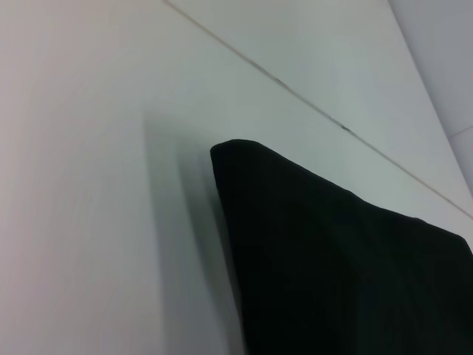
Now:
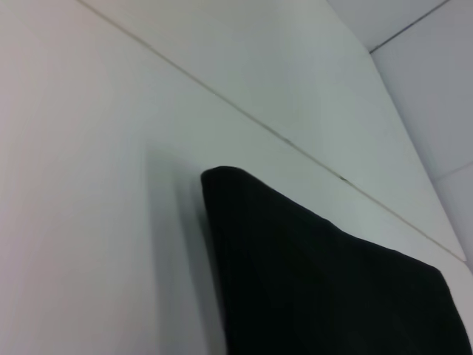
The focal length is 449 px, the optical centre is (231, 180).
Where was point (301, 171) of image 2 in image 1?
[294, 117]
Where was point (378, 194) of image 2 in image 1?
[386, 147]
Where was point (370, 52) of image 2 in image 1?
out of view
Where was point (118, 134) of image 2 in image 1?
[37, 55]
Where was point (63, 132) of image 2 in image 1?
out of view
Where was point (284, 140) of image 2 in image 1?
[275, 80]
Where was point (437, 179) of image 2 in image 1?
[454, 134]
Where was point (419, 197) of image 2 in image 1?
[433, 152]
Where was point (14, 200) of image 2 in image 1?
out of view
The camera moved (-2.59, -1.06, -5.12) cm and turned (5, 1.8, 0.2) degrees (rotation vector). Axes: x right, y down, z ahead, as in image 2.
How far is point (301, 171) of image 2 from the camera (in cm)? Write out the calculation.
In image 1: (294, 117)
Lens distortion: small
With the camera's turn undone = (294, 117) rotated by (-5, -1.8, -0.2) degrees = (279, 157)
Parallax in x = 279 - 301 = -22 px
Pixels from centre = 279 - 231 = 48 px
Depth = (focal length × move right - pixels from centre × move ahead) / parallax = (449 × (-2.59) - 48 × (-5.12)) / (-22) = (-1162.91 - (-245.76)) / (-22) = -917.15 / (-22) = 41.7 cm
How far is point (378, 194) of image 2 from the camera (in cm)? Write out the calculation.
In image 1: (386, 147)
Lens distortion: small
With the camera's turn undone = (386, 147) rotated by (-5, -1.8, -0.2) degrees = (370, 186)
Parallax in x = 370 - 378 = -8 px, too small to triangulate
Depth ≈ 56.1 cm
